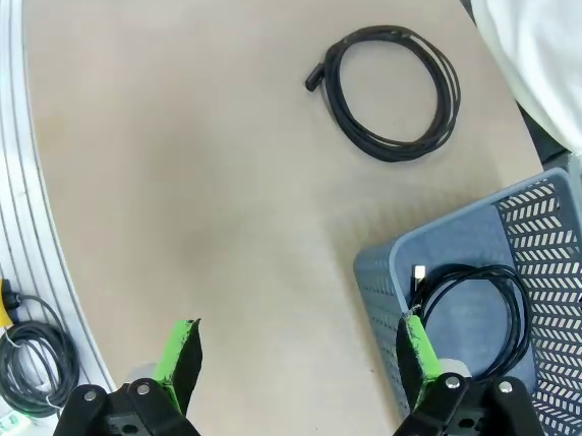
Estimate how far from the lens point (286, 268) is. A rough figure will do. Reply in plain English.
Answer: The camera sees point (286, 268) at a depth of 37 cm.
distance from point (470, 192) to point (285, 4)? A rough figure will do. Reply in plain English.
Answer: The distance separating point (470, 192) and point (285, 4) is roughly 32 cm.
Quick check: how far is point (47, 131) from point (428, 421)? A rough figure will do. Reply in plain English.
Answer: Between point (47, 131) and point (428, 421), the distance is 44 cm.
If I'm looking through this camera, how far away is point (387, 84)? A rough figure will do. Reply in plain English.
Answer: The camera sees point (387, 84) at a depth of 40 cm.
Has point (351, 23) got more than 70 cm of space between it and the camera?
Answer: nope
Relative to the camera, is point (428, 421) nearer than point (47, 131)?
Answer: yep
Would point (470, 192) be more than 20 cm from the camera in this shot?
Answer: yep
Point (285, 4) — depth? A rough figure will do. Reply in plain English.
Answer: From where the picture was taken, point (285, 4) is about 40 cm away.
